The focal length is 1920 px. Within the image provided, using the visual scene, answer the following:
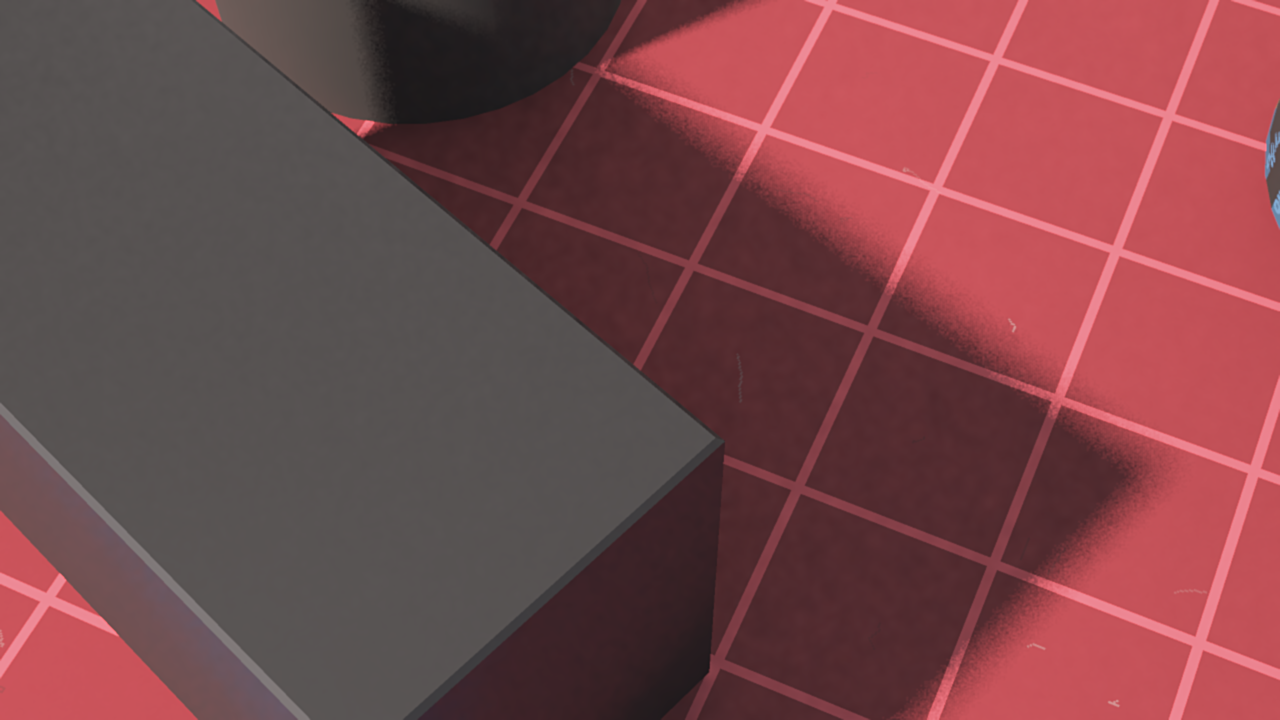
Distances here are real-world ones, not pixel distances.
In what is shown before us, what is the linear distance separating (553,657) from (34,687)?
0.096 m

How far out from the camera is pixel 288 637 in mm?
208

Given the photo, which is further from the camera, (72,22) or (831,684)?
(831,684)

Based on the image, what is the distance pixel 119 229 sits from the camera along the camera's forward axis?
0.778 feet

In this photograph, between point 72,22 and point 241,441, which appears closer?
point 241,441

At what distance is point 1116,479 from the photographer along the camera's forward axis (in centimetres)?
29.6

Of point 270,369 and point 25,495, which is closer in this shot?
point 270,369

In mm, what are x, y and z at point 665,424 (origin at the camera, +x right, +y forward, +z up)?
(3, 222, -7)

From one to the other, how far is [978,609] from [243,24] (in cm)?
15.8

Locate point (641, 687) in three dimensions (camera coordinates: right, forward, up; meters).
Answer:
(0.000, 0.257, -0.044)

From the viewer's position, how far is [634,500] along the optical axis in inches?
8.53

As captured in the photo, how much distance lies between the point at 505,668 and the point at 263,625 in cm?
2.7

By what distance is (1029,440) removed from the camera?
30.0cm

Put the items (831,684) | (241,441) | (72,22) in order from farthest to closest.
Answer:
(831,684) > (72,22) > (241,441)

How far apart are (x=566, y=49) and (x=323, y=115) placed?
0.095 metres

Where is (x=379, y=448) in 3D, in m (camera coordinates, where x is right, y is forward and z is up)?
(-0.030, 0.220, -0.010)

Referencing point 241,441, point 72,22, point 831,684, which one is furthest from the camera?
point 831,684

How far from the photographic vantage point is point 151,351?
227 mm

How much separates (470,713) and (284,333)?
5.1 cm

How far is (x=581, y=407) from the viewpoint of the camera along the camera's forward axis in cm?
22.3

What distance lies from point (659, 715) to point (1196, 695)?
0.077 metres

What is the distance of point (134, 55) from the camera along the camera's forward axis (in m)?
0.252

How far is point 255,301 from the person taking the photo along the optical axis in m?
0.231
